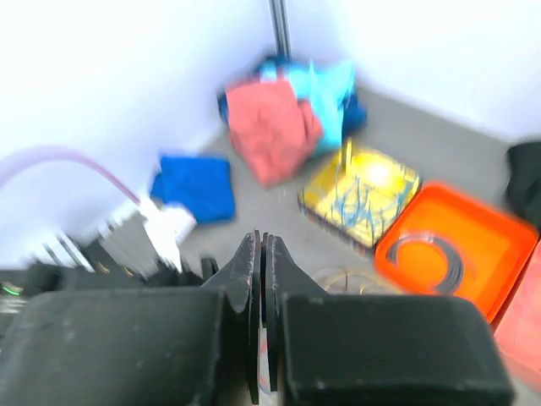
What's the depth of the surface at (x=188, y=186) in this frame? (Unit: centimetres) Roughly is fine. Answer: 70 centimetres
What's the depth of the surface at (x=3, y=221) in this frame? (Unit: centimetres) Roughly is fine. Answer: 61 centimetres
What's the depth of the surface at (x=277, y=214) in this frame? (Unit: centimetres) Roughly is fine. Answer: 67 centimetres
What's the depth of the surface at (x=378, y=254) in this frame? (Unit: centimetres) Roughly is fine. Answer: 53 centimetres
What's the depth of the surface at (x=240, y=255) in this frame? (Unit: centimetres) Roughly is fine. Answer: 11 centimetres
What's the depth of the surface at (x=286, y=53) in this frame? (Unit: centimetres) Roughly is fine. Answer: 93 centimetres
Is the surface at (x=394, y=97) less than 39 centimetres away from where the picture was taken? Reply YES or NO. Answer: NO
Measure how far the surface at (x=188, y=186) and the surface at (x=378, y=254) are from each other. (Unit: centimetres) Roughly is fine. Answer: 40 centimetres
